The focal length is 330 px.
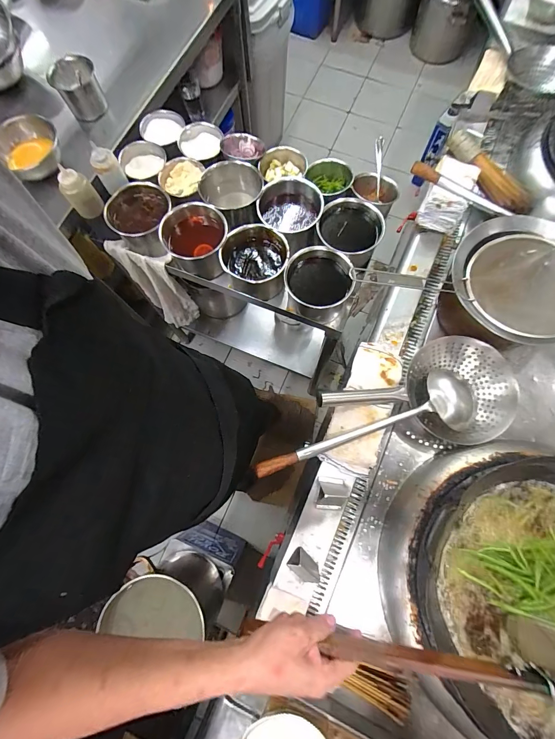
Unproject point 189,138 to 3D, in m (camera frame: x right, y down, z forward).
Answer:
(-0.236, -0.622, 0.878)

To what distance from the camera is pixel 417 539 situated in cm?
61.1

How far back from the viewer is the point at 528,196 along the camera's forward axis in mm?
808

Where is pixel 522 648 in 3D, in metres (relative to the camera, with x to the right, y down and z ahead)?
(0.318, 0.363, 0.424)

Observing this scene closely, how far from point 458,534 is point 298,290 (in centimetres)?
55.6

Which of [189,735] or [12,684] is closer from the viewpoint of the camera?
[12,684]

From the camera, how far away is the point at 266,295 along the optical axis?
2.771 ft

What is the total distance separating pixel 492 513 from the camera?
55.6cm

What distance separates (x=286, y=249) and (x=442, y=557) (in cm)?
65.8

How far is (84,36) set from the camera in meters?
1.219

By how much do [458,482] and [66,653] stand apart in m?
0.646

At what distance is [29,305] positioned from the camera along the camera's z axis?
17.8 centimetres

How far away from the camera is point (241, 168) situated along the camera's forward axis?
32.83 inches

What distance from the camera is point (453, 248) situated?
88.1 centimetres

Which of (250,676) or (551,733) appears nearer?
(250,676)

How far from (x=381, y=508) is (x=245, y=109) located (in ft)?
5.391

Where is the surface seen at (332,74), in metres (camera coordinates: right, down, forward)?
(0.337, -1.793, 1.984)

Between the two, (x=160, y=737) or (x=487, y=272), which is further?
(x=160, y=737)

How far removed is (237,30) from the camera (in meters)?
1.148

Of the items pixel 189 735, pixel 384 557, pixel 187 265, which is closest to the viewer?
pixel 384 557

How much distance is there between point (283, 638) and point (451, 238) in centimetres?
94.1

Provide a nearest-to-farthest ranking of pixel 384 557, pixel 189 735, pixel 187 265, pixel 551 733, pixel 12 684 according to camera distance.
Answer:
pixel 12 684 → pixel 551 733 → pixel 384 557 → pixel 187 265 → pixel 189 735

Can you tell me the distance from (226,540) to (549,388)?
1.123 m
